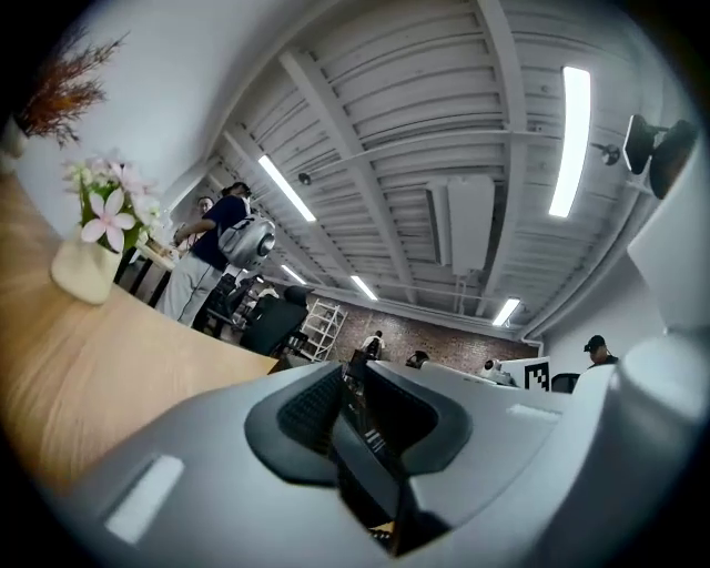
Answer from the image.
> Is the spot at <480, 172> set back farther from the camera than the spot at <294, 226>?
no
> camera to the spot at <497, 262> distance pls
2.02 meters
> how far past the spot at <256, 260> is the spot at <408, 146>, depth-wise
0.41 meters
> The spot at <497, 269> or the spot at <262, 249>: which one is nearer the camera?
the spot at <262, 249>
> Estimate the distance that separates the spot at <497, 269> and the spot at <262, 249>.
3.04 meters
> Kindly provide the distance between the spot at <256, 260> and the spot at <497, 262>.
2.99 meters
